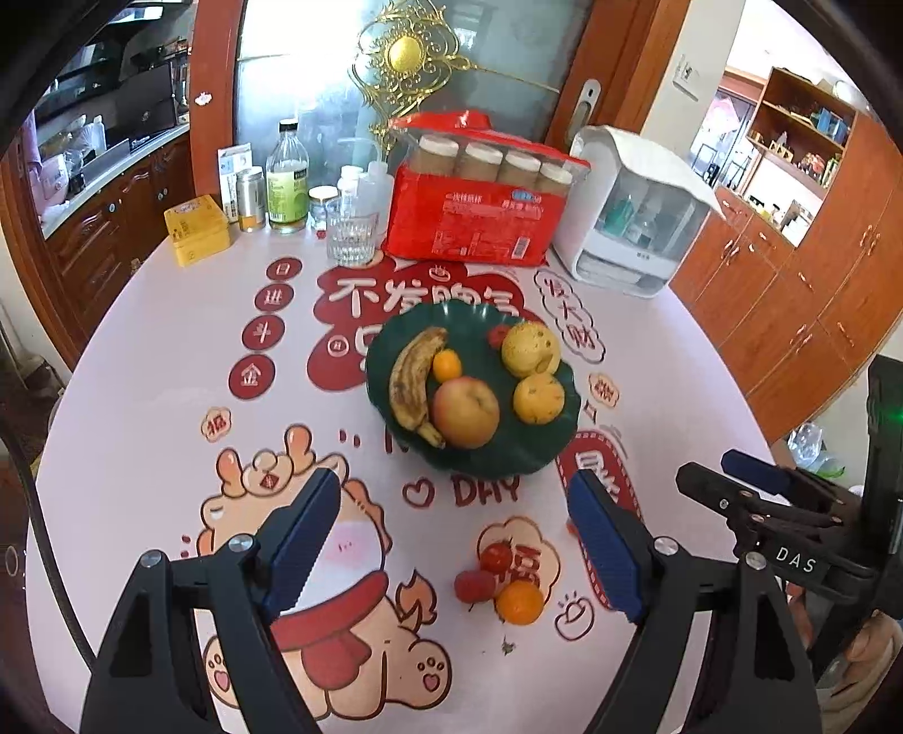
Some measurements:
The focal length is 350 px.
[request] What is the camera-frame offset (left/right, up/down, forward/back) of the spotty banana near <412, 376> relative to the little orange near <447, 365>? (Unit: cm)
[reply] left by 3.3, down by 1.2 and back by 2.3
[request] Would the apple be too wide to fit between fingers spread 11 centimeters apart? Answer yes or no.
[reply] No.
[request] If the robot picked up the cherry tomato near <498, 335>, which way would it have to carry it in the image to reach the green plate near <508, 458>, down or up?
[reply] down
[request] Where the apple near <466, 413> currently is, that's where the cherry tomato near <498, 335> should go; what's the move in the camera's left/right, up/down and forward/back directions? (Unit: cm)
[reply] left by 4.4, down by 8.3 and back by 11.4
